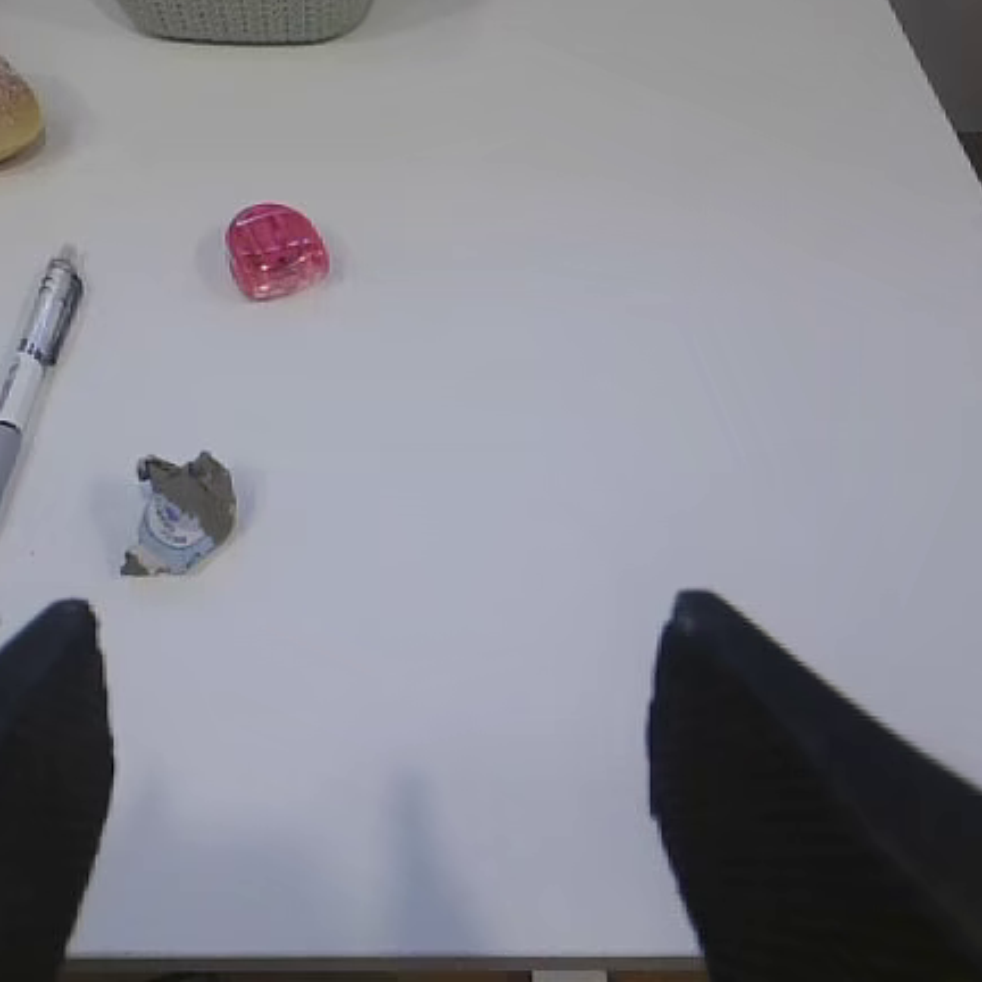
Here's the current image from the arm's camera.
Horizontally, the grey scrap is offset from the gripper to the left.
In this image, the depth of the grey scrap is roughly 364 millimeters.
